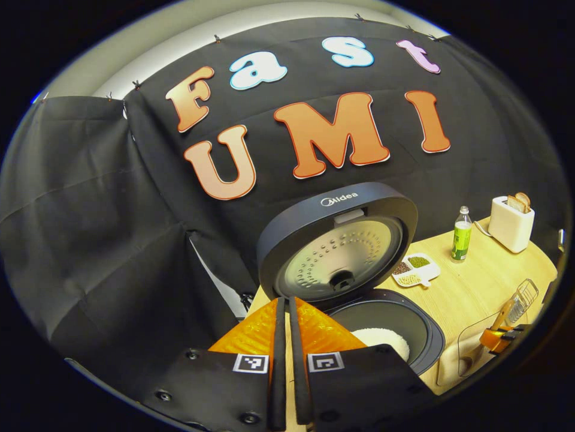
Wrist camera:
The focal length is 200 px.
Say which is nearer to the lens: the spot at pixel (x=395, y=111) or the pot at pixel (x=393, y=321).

The pot at pixel (x=393, y=321).

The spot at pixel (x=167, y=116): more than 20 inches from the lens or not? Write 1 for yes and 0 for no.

1

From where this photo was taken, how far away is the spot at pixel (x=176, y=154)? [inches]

About 30.3 inches.

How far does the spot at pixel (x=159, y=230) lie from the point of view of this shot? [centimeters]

About 74.0 centimeters.

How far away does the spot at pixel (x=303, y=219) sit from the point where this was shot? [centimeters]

About 17.6 centimeters.

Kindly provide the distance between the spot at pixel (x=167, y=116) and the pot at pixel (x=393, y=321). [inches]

About 46.2 inches.

